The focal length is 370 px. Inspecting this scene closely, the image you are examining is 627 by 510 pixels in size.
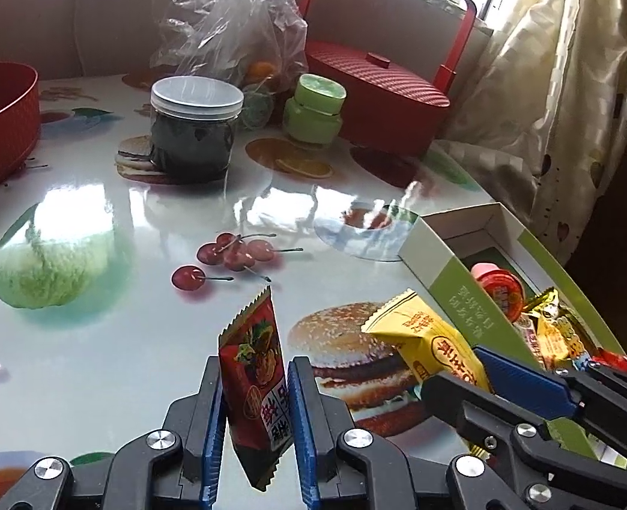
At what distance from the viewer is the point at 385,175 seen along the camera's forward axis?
36.7 centimetres

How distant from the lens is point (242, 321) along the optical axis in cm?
9.8

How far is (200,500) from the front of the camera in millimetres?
61

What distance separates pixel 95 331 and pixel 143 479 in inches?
4.72

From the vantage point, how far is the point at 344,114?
15.05 inches

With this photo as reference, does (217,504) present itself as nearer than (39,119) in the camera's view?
Yes

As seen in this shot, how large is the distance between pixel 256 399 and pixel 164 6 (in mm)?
385

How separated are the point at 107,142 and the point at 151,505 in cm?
29.7

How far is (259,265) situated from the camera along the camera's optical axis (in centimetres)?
22.2

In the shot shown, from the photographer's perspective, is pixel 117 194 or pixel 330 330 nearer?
pixel 330 330

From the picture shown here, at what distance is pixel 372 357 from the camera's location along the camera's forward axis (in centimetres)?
20.0

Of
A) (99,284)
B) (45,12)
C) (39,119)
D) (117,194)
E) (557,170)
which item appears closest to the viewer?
(99,284)

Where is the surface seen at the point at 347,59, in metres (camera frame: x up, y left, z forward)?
(0.234, -0.048, 0.398)

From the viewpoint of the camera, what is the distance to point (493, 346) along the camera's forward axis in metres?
0.216

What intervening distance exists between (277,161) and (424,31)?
1.594ft

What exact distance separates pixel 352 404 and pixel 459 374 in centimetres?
6.2

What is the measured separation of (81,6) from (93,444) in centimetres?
48.4

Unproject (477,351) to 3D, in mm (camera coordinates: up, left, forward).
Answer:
(-42, -75, 151)

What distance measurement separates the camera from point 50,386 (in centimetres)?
12.6

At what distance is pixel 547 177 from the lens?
1.958 ft

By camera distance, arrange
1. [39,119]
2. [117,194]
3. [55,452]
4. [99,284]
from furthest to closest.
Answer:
[39,119], [117,194], [99,284], [55,452]

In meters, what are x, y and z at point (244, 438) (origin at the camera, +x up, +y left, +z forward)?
(-0.055, 0.019, 0.099)
